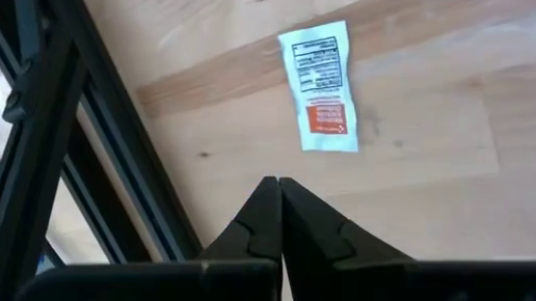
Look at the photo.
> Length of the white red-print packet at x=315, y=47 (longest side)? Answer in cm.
Approx. 6.4 cm.
